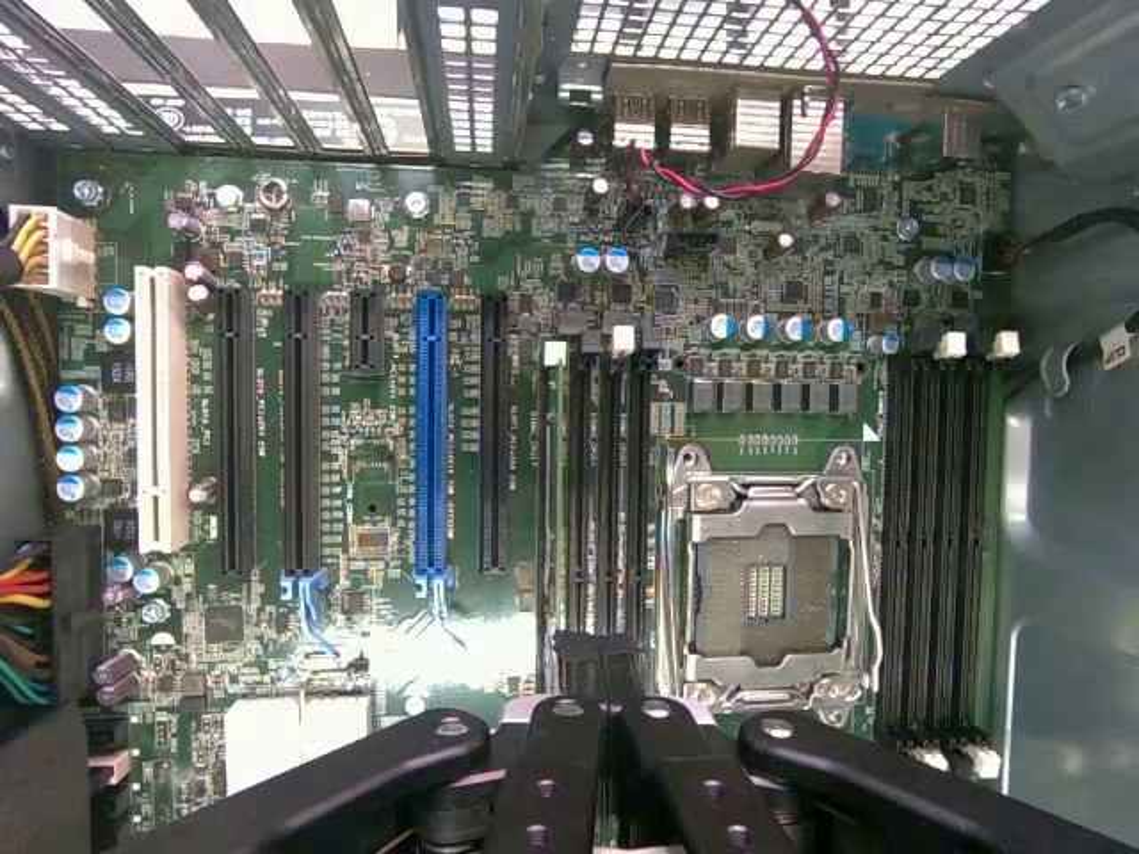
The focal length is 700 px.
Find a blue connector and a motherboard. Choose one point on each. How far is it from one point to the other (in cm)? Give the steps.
Blue connector: pixel (429, 570), depth ≈ 22.5 cm
Motherboard: pixel (436, 422), depth ≈ 22.4 cm
Gap across the image ≈ 4.7 cm
Depth gap = 22.5 - 22.4 = 0.1 cm
Distance = √(gap across the image² + depth gap²) = √(4.7² + 0.1²) = 4.7 cm
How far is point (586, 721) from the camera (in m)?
0.104
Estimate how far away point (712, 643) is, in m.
0.245
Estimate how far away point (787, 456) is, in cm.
24.7
